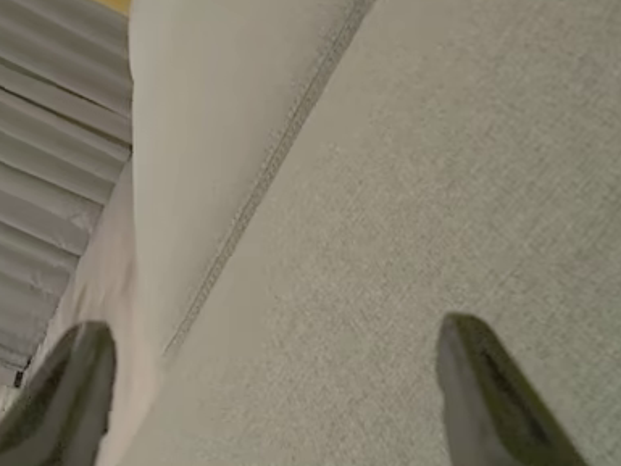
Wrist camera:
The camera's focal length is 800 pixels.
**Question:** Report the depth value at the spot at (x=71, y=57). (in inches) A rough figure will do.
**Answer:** Somewhere near 147 in.

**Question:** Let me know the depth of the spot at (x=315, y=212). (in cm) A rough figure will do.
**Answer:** I'd say 35 cm.

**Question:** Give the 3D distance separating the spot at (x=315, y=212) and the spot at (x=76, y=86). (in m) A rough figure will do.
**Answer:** roughly 3.68 m

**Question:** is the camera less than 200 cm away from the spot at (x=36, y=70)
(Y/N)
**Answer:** N

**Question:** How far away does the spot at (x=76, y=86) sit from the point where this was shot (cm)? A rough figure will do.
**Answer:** Around 379 cm.

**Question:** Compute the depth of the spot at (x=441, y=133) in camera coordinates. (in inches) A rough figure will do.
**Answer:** Roughly 11 in from the viewpoint.

